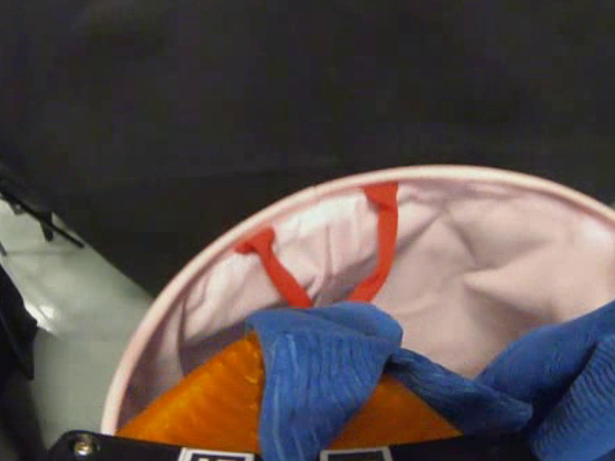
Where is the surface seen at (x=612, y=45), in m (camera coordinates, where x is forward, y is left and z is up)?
(0.411, -0.396, 0.235)

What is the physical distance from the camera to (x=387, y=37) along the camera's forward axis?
1.321 feet

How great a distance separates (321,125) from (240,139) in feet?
0.315

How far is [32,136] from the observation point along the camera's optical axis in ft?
1.467

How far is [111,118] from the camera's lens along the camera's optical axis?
0.445 meters

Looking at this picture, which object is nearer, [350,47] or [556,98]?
[350,47]

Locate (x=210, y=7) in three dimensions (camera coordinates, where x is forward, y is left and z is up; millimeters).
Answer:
(355, 92, 235)

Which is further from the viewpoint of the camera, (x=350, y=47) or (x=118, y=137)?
(x=118, y=137)

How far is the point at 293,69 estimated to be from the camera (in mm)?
424

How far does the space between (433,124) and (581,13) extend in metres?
0.248

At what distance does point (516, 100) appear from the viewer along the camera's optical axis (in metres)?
0.489

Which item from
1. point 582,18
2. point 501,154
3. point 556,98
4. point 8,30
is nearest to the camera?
point 8,30

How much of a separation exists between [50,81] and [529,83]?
56.6cm

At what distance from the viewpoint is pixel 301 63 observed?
0.420 meters

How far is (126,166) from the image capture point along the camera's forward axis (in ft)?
1.662

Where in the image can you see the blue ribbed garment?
[590, 375]

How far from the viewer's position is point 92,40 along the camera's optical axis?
0.362 meters

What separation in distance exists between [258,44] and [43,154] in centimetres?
31.6
